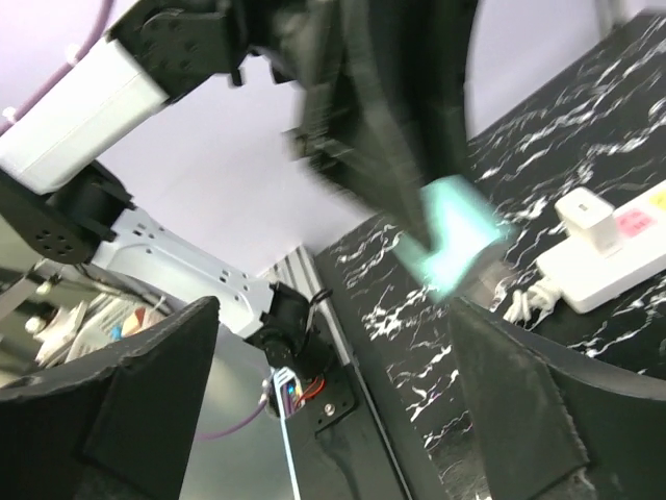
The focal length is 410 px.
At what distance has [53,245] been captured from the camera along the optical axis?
0.390m

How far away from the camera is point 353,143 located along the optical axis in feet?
0.687

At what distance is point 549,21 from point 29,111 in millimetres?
819

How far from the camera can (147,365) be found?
0.308 feet

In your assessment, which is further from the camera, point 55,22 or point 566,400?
point 55,22

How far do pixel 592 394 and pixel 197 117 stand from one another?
28.16 inches

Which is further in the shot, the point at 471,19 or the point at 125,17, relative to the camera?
the point at 125,17

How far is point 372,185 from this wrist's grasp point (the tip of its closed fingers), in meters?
0.081

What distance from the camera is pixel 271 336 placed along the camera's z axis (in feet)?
1.650

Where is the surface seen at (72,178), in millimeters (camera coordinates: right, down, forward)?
(-254, -73, 387)

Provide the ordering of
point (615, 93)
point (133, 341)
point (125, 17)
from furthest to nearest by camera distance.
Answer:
point (615, 93), point (125, 17), point (133, 341)

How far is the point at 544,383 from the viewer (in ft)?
0.267

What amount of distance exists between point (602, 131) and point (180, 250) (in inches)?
23.50

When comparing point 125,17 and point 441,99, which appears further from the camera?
point 125,17

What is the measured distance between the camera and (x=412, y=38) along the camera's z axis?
0.625 ft

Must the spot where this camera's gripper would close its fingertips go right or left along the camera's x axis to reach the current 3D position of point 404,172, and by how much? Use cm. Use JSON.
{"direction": "right", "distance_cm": 3.3}

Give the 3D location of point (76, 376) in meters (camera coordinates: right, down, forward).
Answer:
(-0.051, 0.024, 0.078)

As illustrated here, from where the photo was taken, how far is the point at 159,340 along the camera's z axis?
0.102 m

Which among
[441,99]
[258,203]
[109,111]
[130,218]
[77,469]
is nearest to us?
[77,469]

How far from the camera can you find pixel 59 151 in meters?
0.331

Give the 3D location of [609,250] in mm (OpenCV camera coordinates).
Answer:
(284, -4, 420)

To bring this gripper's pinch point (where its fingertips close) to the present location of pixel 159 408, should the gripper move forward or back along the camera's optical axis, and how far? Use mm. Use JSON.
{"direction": "back", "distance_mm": 48}

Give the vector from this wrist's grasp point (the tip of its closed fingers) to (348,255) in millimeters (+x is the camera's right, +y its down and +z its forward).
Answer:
(22, -17, 591)

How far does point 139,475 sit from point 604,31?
3.234ft

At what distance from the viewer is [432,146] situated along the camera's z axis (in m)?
0.205

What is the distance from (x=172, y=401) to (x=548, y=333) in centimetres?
43.3

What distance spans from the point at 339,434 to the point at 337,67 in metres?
0.444
